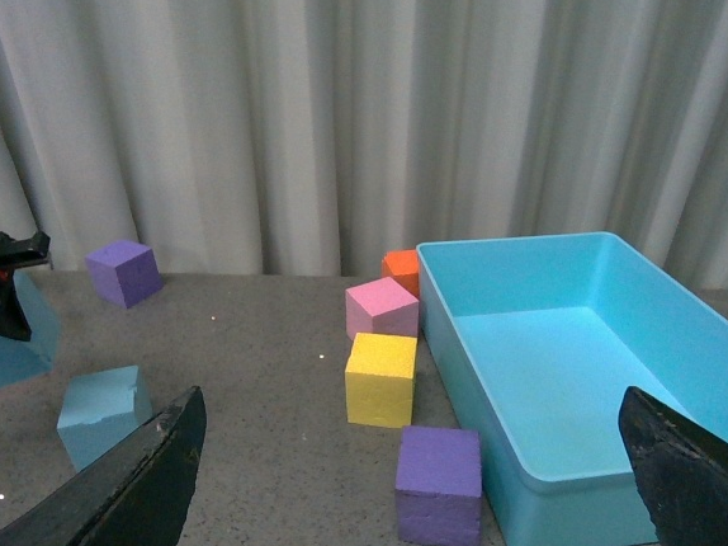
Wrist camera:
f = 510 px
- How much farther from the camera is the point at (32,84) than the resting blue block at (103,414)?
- 18.0 centimeters
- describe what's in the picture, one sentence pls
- Several colored blocks sit on a dark speckled surface beside an empty light blue bin, with a gray curtain behind and another gripper holding a block at the left edge.
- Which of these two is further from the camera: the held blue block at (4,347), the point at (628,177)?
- the point at (628,177)
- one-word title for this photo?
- Blocks
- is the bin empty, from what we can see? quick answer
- Yes, it looks empty.
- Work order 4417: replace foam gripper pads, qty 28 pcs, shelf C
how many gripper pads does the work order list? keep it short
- 28 pcs
